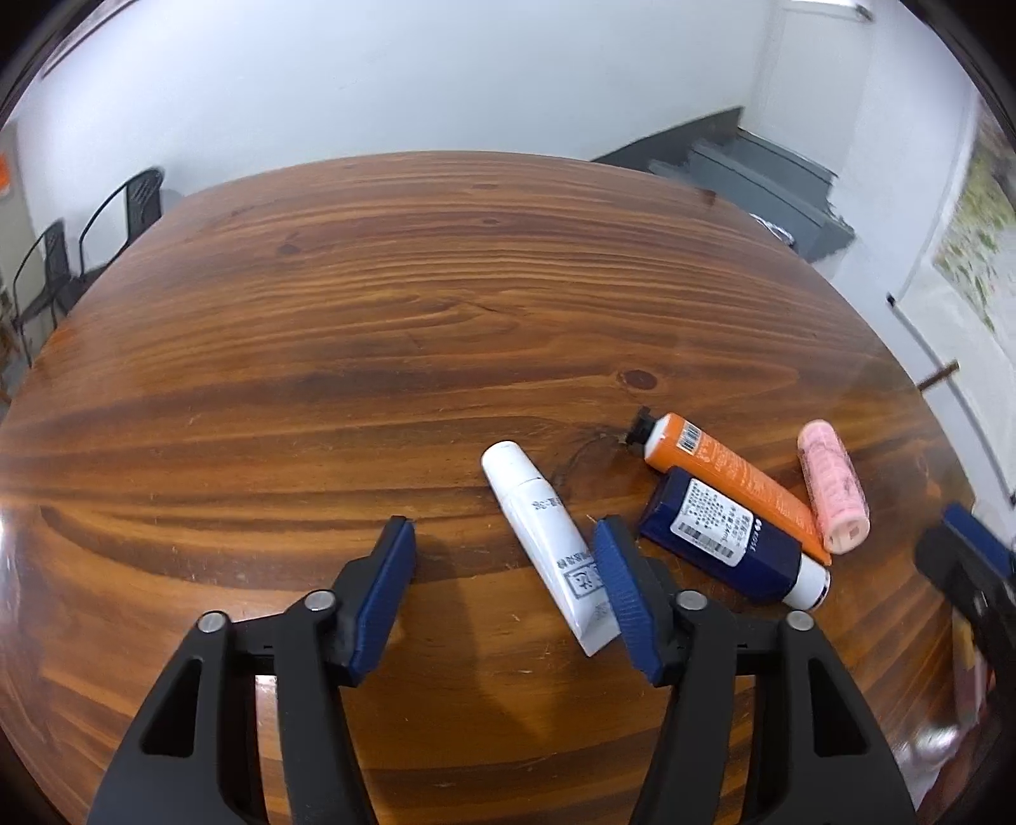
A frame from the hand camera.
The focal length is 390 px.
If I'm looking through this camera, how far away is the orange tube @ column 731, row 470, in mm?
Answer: Depth: 136 millimetres.
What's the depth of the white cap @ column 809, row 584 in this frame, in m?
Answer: About 0.11 metres from the camera.
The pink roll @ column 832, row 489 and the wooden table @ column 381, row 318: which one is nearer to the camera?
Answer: The pink roll is nearer.
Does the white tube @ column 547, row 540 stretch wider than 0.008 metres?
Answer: Yes.
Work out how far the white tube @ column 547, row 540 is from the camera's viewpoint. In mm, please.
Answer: It's 118 millimetres away.
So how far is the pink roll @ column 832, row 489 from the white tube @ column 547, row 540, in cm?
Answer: It's about 13 centimetres.
